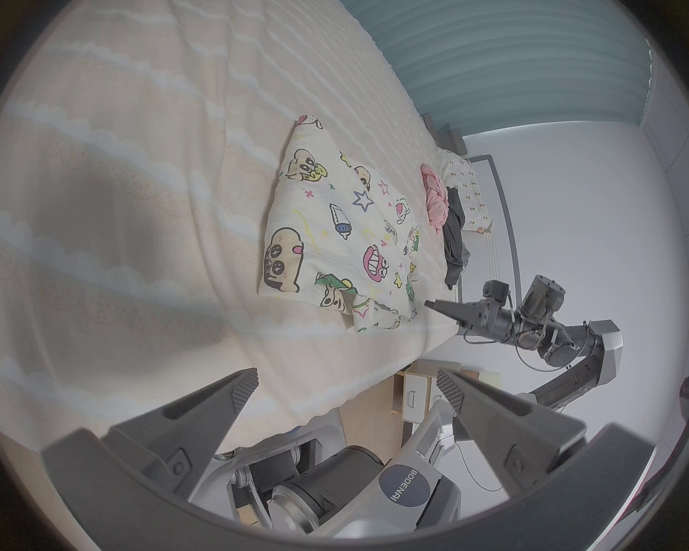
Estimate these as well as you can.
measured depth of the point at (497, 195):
118.1 cm
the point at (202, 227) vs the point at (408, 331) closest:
the point at (202, 227)
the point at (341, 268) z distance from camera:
17.5 cm
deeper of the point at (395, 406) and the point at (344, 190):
the point at (395, 406)
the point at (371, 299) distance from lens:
20.8 cm
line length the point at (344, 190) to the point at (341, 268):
8.8 cm
